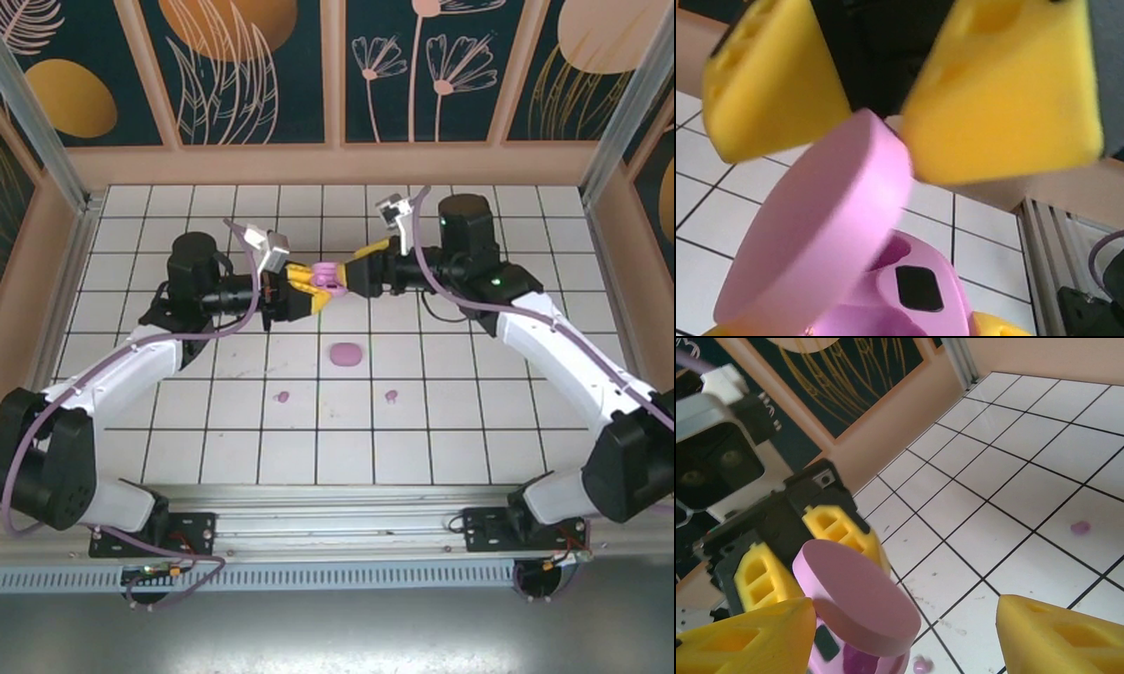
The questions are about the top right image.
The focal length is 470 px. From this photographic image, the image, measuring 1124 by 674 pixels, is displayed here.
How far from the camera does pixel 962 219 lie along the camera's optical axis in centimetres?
66.9

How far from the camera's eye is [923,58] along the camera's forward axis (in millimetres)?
169

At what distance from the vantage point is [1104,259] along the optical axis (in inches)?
27.99

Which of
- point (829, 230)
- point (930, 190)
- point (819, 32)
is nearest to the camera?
point (829, 230)

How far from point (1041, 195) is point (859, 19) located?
67.5 centimetres

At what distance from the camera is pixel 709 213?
496 mm

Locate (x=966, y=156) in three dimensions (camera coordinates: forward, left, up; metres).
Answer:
(0.090, -0.012, 0.002)

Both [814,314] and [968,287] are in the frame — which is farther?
[968,287]

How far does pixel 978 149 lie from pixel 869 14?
0.100m

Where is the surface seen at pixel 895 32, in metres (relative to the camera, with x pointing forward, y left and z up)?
(0.170, 0.002, 0.049)

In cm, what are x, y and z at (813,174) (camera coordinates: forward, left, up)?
(8.1, 1.5, -0.1)

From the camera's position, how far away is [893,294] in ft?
0.264

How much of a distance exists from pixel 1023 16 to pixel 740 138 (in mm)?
83

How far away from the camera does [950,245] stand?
606mm

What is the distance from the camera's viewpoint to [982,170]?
92 millimetres

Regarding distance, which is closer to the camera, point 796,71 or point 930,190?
point 796,71

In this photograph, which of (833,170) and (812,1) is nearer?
(833,170)

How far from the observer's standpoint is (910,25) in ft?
0.543

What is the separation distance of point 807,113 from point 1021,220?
25.51 inches

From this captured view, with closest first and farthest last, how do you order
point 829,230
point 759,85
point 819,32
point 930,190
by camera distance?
point 829,230
point 759,85
point 819,32
point 930,190

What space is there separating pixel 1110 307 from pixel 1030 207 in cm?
28.4

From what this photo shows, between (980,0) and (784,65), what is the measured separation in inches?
2.78

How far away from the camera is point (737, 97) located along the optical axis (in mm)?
130
